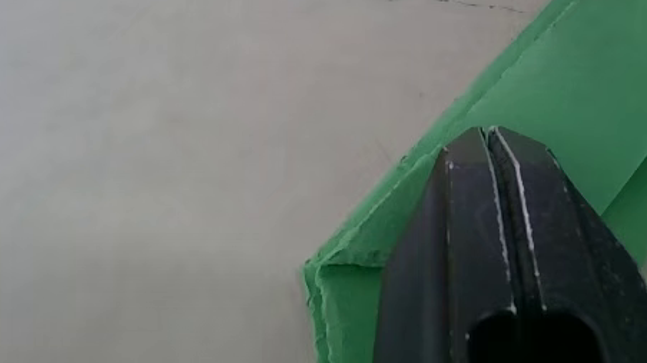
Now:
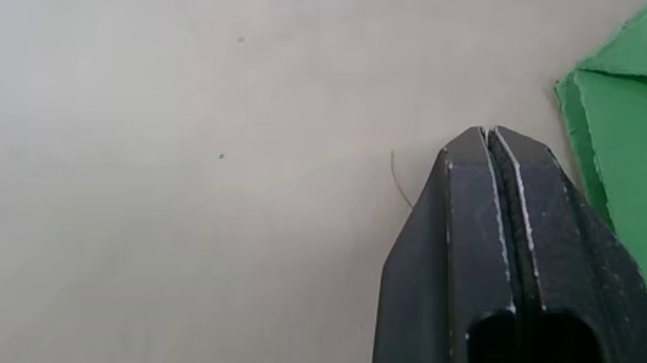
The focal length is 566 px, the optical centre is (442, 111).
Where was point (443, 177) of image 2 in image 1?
on the gripper
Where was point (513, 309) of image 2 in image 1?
on the gripper
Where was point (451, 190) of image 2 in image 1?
on the gripper
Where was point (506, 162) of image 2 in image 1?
on the gripper
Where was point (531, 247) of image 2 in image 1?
on the gripper
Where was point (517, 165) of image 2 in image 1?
on the gripper
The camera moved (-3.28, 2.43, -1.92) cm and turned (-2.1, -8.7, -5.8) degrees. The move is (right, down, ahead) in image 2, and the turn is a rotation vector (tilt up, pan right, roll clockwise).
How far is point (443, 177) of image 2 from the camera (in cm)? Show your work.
In image 1: it moves with the camera, so can't triangulate
Estimated depth ≈ 7.5 cm
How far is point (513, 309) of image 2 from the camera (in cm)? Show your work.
In image 1: it moves with the camera, so can't triangulate
Estimated depth ≈ 5.8 cm
